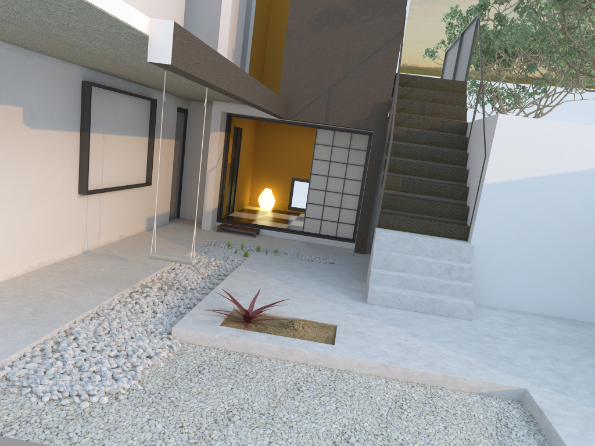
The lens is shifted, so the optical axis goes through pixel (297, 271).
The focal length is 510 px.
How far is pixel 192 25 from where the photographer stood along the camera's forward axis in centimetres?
911

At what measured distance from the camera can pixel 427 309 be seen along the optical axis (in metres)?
5.64

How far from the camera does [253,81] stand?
556cm

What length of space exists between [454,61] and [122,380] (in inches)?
353

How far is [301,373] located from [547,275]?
3736 mm

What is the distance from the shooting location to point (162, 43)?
322 centimetres

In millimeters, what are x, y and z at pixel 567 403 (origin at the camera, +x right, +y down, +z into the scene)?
(2029, 990, 3848)

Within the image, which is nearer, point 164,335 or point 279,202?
point 164,335

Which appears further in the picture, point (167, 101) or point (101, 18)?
point (167, 101)

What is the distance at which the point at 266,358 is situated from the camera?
4195 mm

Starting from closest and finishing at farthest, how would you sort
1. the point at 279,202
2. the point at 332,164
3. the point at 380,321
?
1. the point at 380,321
2. the point at 332,164
3. the point at 279,202

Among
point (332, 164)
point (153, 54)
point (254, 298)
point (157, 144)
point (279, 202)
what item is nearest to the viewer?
point (153, 54)

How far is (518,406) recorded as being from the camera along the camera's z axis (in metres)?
3.95

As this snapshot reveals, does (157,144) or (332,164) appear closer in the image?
(157,144)

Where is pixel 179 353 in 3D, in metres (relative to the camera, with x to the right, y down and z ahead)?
(-0.93, 0.65, 4.04)

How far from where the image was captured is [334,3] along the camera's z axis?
7722mm

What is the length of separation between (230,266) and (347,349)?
2.94m

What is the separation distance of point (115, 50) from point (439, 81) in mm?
5537

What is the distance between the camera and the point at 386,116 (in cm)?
799

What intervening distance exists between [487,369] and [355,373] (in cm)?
114

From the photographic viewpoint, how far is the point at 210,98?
8.05 m

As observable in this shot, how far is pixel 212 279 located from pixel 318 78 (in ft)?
12.7

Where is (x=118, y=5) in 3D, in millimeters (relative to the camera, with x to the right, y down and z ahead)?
(-975, -1447, 2790)
